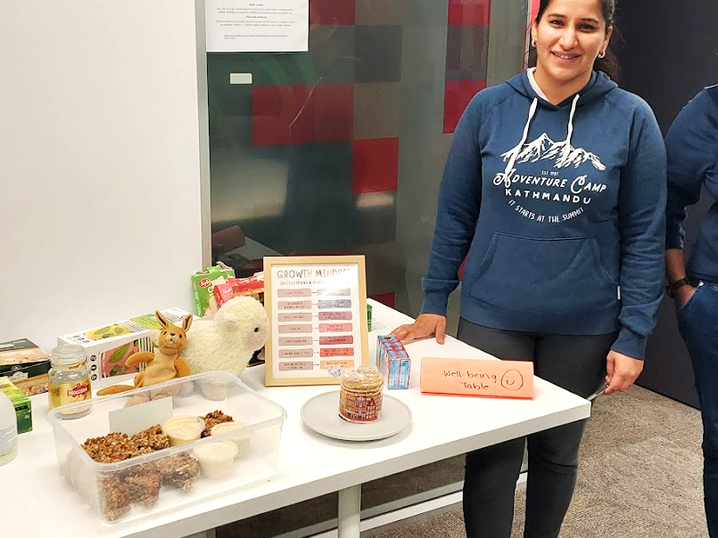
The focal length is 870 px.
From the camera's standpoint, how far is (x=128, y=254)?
2.04 meters

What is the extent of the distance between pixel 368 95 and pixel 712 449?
1.29m

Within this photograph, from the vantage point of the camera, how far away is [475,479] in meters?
2.02

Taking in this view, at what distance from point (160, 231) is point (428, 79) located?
0.96m

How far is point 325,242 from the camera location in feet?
8.06

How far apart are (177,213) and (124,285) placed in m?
0.22

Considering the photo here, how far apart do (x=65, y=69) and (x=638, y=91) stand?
8.36ft

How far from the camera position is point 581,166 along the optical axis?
1.85 metres

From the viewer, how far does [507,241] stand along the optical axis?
1921 millimetres

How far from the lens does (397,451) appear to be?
1530 mm

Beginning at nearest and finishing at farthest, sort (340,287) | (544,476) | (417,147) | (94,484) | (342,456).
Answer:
(94,484), (342,456), (340,287), (544,476), (417,147)

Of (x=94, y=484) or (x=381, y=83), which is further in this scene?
(x=381, y=83)

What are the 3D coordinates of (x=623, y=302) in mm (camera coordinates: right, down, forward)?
(594, 74, 1986)

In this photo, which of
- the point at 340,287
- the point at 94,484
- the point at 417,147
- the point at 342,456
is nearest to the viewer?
the point at 94,484

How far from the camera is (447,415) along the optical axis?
169cm

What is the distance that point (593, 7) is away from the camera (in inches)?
71.6

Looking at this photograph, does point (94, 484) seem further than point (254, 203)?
No

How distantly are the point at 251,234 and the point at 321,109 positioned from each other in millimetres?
394

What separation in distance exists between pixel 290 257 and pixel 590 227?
650 millimetres

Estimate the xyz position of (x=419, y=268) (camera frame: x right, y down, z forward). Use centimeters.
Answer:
(19, 0, 270)

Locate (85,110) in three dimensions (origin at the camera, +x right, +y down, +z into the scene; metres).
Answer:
(-0.61, -0.35, 1.90)

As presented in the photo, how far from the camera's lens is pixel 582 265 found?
1906 millimetres

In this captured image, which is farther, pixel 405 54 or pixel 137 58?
pixel 405 54
